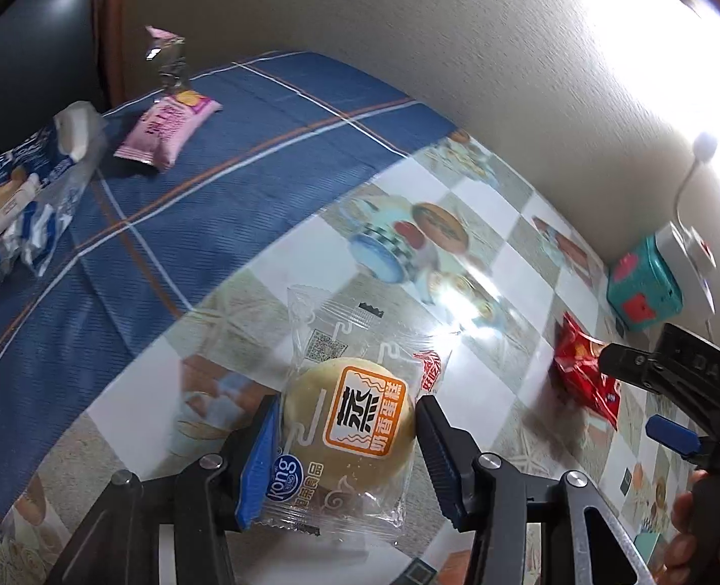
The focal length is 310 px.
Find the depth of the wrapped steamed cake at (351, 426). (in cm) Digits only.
9.7
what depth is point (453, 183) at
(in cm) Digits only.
27.0
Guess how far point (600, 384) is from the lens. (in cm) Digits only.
16.2
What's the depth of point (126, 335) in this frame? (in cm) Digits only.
12.9
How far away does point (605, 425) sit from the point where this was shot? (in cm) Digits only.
19.4
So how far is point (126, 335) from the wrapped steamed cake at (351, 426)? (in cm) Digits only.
12.7
